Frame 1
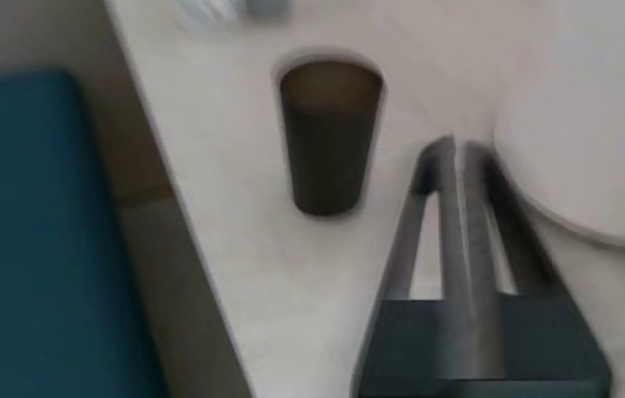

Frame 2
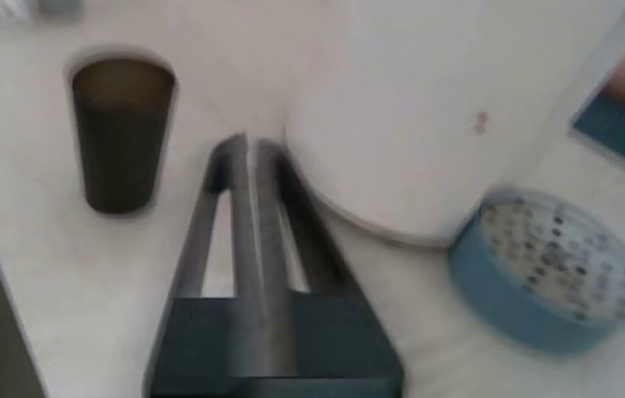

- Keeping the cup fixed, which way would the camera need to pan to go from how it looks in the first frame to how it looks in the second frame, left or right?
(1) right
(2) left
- (1) right
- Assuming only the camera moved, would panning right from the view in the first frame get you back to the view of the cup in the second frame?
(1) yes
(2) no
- (1) yes
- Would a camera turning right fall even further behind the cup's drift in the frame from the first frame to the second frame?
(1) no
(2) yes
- (2) yes
